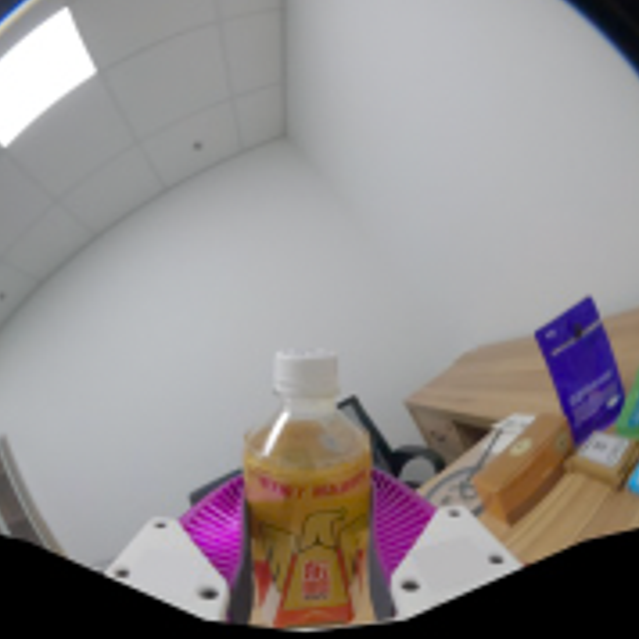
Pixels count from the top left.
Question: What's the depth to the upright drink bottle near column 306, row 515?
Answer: About 9.2 centimetres from the camera.

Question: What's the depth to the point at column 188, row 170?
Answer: About 176.8 centimetres from the camera.

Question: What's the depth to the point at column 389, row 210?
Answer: About 147.8 centimetres from the camera.

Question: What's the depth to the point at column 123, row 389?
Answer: About 151.8 centimetres from the camera.

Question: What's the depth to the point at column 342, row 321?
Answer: About 170.8 centimetres from the camera.

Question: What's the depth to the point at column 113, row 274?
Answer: About 165.4 centimetres from the camera.

